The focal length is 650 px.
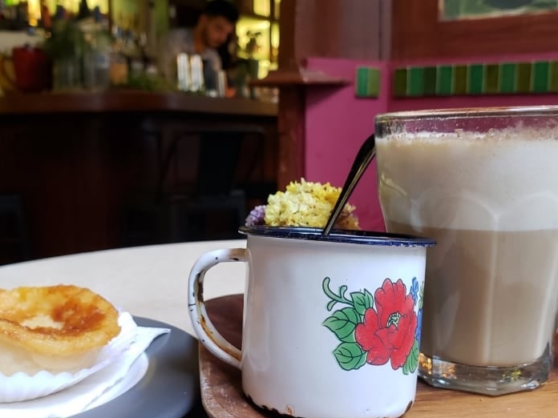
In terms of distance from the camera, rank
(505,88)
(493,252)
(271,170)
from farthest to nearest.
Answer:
(271,170) > (505,88) > (493,252)

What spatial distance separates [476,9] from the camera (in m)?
1.88

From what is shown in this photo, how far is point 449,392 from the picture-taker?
50 centimetres

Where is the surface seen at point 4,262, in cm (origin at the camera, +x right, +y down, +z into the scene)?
(-134, 26, 309)

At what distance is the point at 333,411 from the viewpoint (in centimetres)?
40

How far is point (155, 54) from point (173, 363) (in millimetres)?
3720

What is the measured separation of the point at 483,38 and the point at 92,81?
5.42 ft

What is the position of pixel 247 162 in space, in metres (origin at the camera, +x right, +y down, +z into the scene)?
(-0.17, -0.25, 3.41)

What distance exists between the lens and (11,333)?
45 centimetres

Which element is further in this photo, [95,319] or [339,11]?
[339,11]

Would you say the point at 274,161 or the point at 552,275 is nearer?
the point at 552,275

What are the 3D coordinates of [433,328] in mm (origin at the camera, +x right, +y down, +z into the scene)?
(123, 96, 524)

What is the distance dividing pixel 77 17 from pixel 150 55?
77 cm

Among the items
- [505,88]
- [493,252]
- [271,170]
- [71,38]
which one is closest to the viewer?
[493,252]

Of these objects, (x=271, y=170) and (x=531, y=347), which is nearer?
(x=531, y=347)

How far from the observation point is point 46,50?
2776 millimetres

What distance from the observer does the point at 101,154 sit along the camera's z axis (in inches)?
109

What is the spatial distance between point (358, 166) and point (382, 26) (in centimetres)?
158

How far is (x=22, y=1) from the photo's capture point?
4943 millimetres

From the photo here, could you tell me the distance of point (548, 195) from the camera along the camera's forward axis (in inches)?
19.6

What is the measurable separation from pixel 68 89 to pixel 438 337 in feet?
8.19

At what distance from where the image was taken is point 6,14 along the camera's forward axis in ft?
15.8

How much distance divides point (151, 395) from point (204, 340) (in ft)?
0.19
